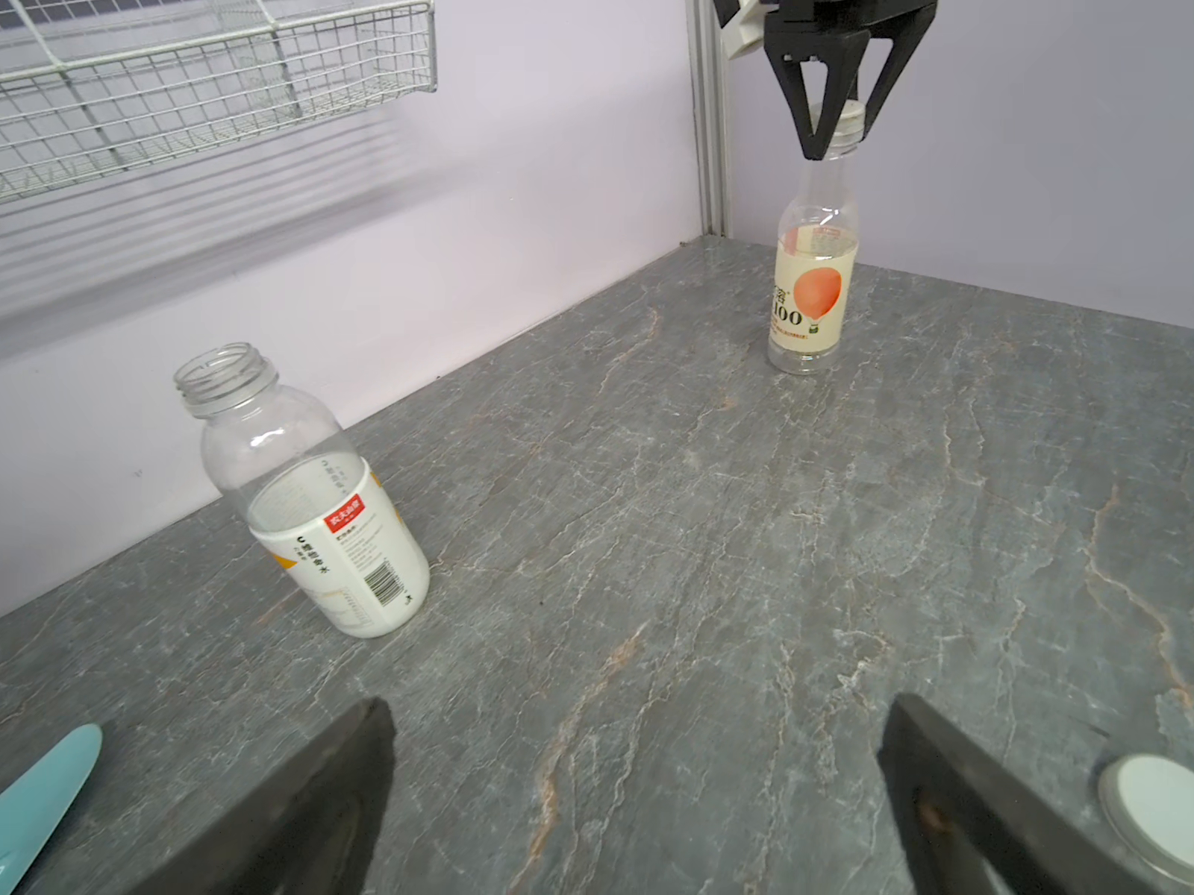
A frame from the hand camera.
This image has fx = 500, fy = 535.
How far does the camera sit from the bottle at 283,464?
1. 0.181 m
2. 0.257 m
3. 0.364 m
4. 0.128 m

2

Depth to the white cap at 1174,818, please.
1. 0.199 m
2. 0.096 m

1

